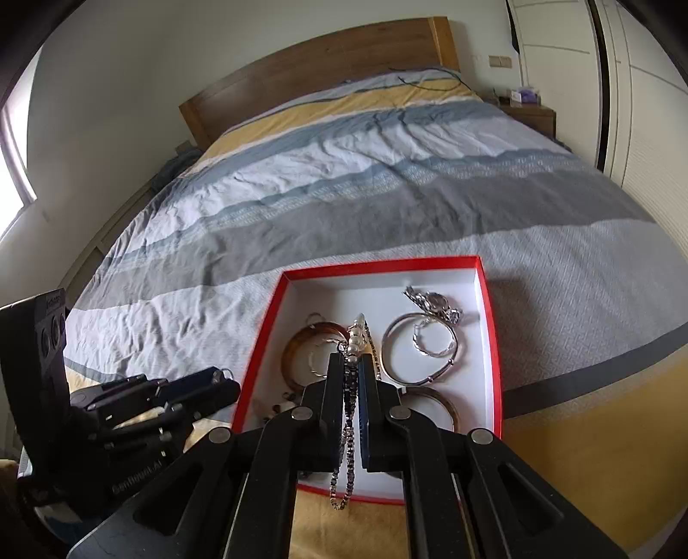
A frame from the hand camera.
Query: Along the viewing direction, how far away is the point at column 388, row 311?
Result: approx. 0.255m
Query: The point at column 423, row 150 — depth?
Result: approx. 0.487m
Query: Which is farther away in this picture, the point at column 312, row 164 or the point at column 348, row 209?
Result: the point at column 312, row 164
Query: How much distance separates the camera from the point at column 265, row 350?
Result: approx. 0.240m
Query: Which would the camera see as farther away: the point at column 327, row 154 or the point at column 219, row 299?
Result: the point at column 327, row 154
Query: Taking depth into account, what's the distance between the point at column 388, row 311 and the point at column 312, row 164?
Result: approx. 0.496m
